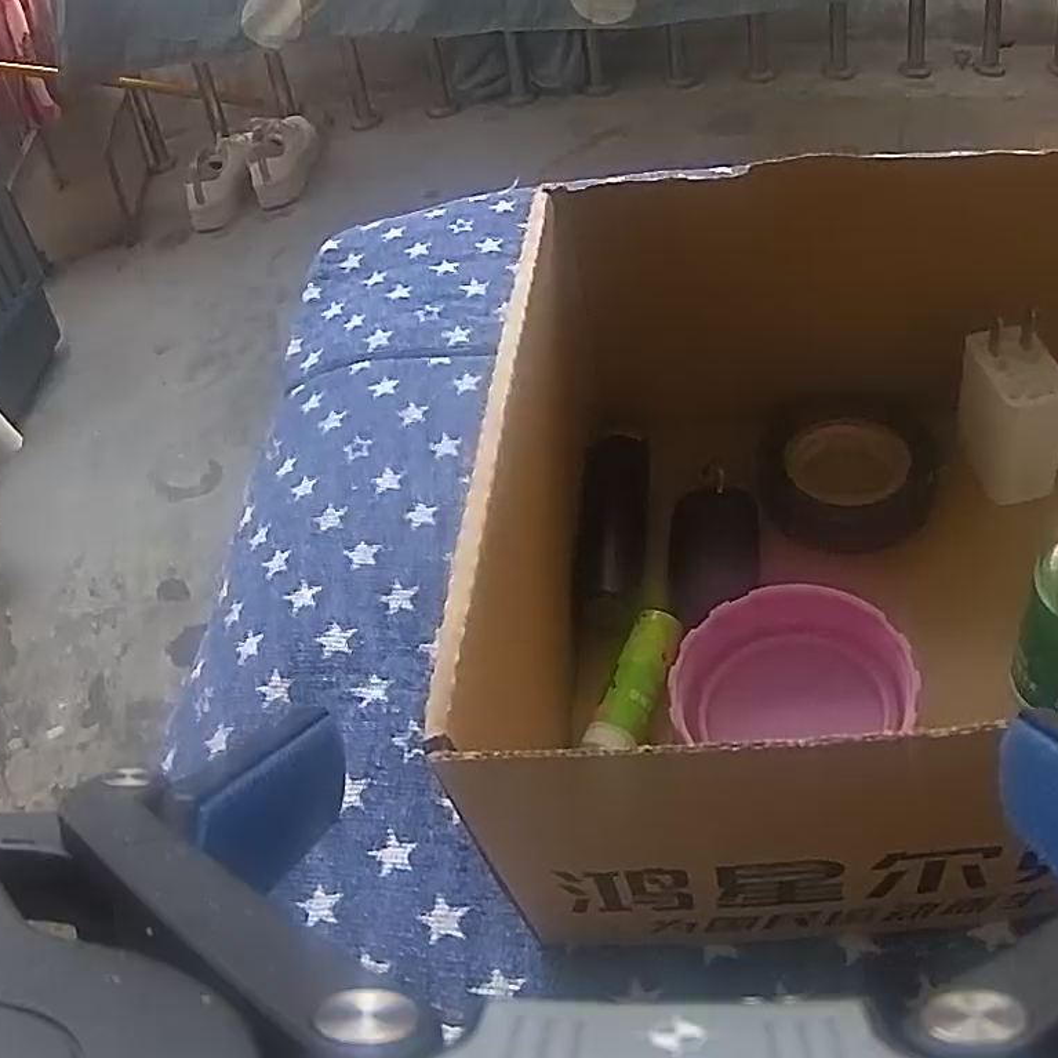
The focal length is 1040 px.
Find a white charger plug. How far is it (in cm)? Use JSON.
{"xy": [1017, 413], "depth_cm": 36.1}
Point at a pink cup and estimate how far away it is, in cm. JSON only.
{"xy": [796, 675], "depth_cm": 33.9}
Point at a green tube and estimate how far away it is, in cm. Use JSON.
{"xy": [637, 683], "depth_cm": 33.6}
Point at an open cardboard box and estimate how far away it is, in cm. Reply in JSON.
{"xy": [800, 861], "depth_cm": 23.2}
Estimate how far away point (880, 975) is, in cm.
26.2
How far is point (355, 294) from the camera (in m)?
0.533
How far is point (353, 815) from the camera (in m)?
0.312
